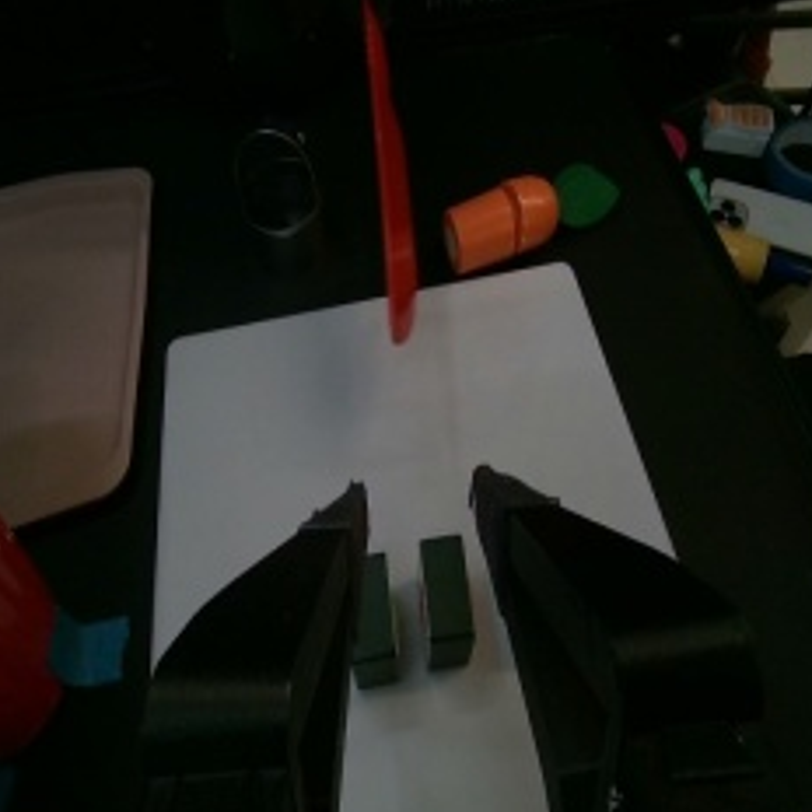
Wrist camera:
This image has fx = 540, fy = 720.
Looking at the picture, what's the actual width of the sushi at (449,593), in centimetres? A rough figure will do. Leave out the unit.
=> 2
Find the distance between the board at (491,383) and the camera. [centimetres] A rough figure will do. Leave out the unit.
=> 32
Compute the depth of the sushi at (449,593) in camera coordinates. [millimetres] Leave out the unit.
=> 234
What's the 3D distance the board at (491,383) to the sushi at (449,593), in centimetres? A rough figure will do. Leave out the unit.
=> 12
